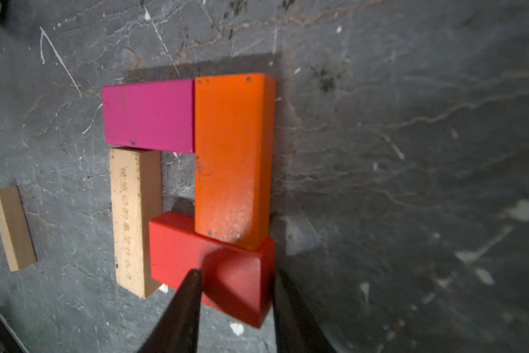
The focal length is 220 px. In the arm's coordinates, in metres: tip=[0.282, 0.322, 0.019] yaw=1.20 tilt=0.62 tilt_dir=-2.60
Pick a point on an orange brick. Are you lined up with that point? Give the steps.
Orange brick: at (230, 159)
Where the gripper would land, going straight down: (241, 281)
Gap right in the image ≈ -0.001 m
Gap up in the image ≈ 0.049 m
Image right, in the arm's axes = (cos(yaw), sin(yaw)) = (cos(1.20), sin(1.20)) = (0.362, 0.932)
Image up, in the arm's axes = (-sin(yaw), cos(yaw)) = (-0.932, 0.362)
Move = gap right × image right + gap up × image up = -0.001 × (0.362, 0.932) + 0.049 × (-0.932, 0.362) = (-0.046, 0.017) m
New position = tip + move = (0.282, 0.322) + (-0.046, 0.017) = (0.236, 0.339) m
Length of the move = √((-0.046)² + 0.017²) = 0.049 m
Lined up (within 0.02 m)? 0.049 ≥ 0.02, so no
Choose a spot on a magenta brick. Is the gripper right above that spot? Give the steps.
Magenta brick: at (149, 115)
Where the gripper would land, going straight down: (241, 281)
Gap right in the image ≈ -0.043 m
Gap up in the image ≈ 0.065 m
Image right, in the arm's axes = (cos(yaw), sin(yaw)) = (cos(1.20), sin(1.20)) = (0.362, 0.932)
Image up, in the arm's axes = (-sin(yaw), cos(yaw)) = (-0.932, 0.362)
Move = gap right × image right + gap up × image up = -0.043 × (0.362, 0.932) + 0.065 × (-0.932, 0.362) = (-0.076, -0.017) m
New position = tip + move = (0.282, 0.322) + (-0.076, -0.017) = (0.206, 0.305) m
Length of the move = √((-0.076)² + (-0.017)²) = 0.078 m
Lined up (within 0.02 m)? 0.078 ≥ 0.02, so no
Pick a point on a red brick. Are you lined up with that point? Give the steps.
Red brick: at (173, 246)
Where the gripper would land, going straight down: (241, 281)
Gap right in the image ≈ -0.031 m
Gap up in the image ≈ 0.009 m
Image right, in the arm's axes = (cos(yaw), sin(yaw)) = (cos(1.20), sin(1.20)) = (0.362, 0.932)
Image up, in the arm's axes = (-sin(yaw), cos(yaw)) = (-0.932, 0.362)
Move = gap right × image right + gap up × image up = -0.031 × (0.362, 0.932) + 0.009 × (-0.932, 0.362) = (-0.020, -0.026) m
New position = tip + move = (0.282, 0.322) + (-0.020, -0.026) = (0.262, 0.296) m
Length of the move = √((-0.020)² + (-0.026)²) = 0.033 m
Lined up (within 0.02 m)? 0.033 ≥ 0.02, so no
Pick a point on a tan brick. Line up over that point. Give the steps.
Tan brick: at (135, 218)
Where the gripper would land, going straight down: (241, 281)
Gap right in the image ≈ -0.059 m
Gap up in the image ≈ 0.016 m
Image right, in the arm's axes = (cos(yaw), sin(yaw)) = (cos(1.20), sin(1.20)) = (0.362, 0.932)
Image up, in the arm's axes = (-sin(yaw), cos(yaw)) = (-0.932, 0.362)
Move = gap right × image right + gap up × image up = -0.059 × (0.362, 0.932) + 0.016 × (-0.932, 0.362) = (-0.036, -0.049) m
New position = tip + move = (0.282, 0.322) + (-0.036, -0.049) = (0.246, 0.273) m
Length of the move = √((-0.036)² + (-0.049)²) = 0.061 m
Already lined up (within 0.02 m)? 0.061 ≥ 0.02, so no
